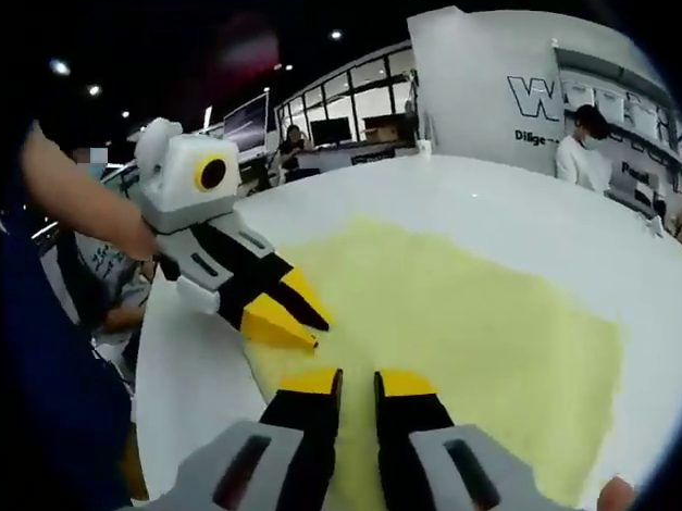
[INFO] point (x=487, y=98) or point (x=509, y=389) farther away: point (x=487, y=98)
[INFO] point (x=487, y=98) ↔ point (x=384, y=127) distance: 130.5 centimetres
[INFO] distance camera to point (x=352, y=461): 7.9 centimetres
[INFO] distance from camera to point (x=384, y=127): 233.2 centimetres
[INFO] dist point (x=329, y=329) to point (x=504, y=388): 13.0 centimetres
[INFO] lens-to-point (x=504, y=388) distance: 9.4 centimetres
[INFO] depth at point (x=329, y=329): 16.4 centimetres
